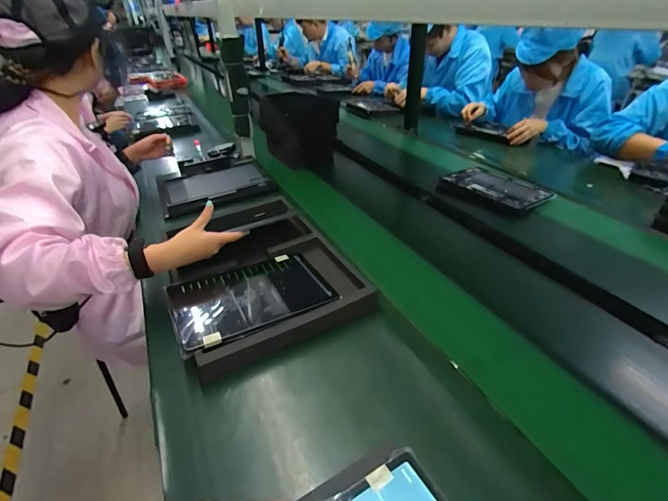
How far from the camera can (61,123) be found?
715 millimetres

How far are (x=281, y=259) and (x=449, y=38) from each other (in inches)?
56.28

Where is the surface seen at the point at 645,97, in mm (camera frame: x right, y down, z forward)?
(943, -463, 1096)

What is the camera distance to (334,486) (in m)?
0.365

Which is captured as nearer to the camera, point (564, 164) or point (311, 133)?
point (311, 133)

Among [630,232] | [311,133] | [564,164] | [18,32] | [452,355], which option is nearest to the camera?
[452,355]

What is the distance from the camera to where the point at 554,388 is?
0.479 meters

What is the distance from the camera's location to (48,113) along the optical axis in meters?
0.698

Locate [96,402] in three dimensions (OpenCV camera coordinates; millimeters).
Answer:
(-880, 563, 1337)

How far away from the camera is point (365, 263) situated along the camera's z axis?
0.887m

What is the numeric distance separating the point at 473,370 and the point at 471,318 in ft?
0.266

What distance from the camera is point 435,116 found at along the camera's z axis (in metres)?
1.720

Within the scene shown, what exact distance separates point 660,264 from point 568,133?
708mm

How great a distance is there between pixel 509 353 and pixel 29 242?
75.1cm

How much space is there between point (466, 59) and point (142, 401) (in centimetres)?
190.7

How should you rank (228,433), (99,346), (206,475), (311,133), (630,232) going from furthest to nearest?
(311,133) → (99,346) → (630,232) → (228,433) → (206,475)

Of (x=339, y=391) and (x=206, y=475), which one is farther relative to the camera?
(x=339, y=391)

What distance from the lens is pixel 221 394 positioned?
495 mm

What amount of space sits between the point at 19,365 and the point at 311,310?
4.695ft

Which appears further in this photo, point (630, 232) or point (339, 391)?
point (630, 232)

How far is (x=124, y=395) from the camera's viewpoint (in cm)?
127.3

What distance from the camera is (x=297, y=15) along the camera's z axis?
652 mm

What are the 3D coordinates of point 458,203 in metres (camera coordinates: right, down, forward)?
(0.343, -0.129, 0.997)
